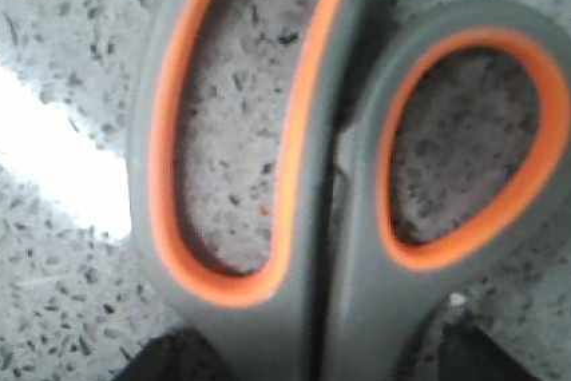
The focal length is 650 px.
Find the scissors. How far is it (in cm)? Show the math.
Position in the image: (309, 330)
Edges: (135, 100), (441, 298)
Span in the image = √((441 - 135)² + (298 - 100)²) = 364 px
Physical span ≈ 6.4 cm
Distance = focal length × physical span / span in the image = 650 × 6.4 / 364 = 11.4 cm
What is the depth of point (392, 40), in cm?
11.2
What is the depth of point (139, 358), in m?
0.10
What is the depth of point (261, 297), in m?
0.12
